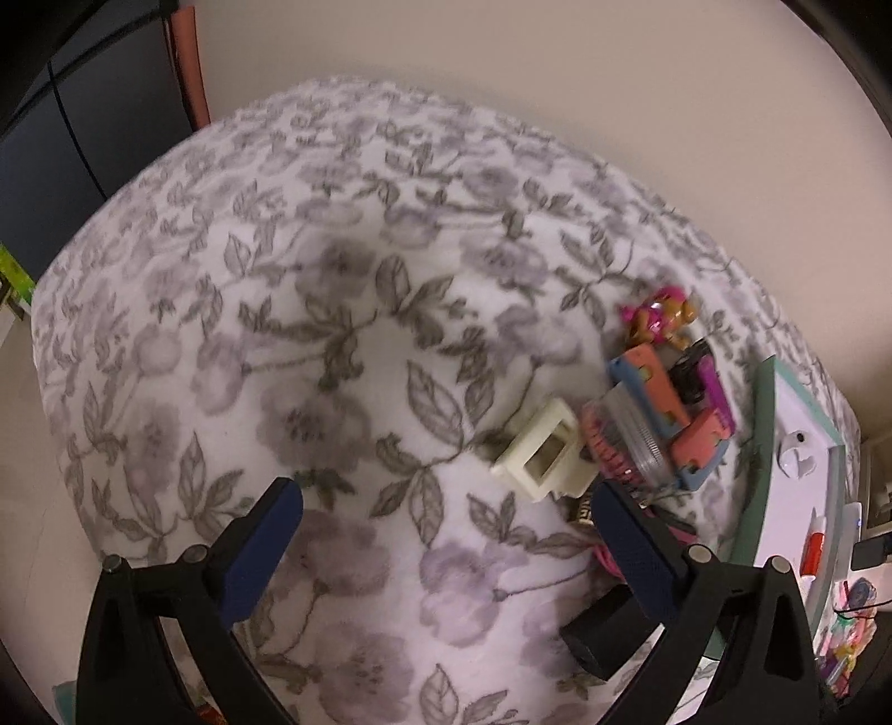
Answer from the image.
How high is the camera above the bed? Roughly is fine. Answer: The camera is at 20 cm.
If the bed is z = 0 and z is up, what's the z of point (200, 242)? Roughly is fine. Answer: Its height is 0 cm.
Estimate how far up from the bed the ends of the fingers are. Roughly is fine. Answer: The tips are 6 cm up.
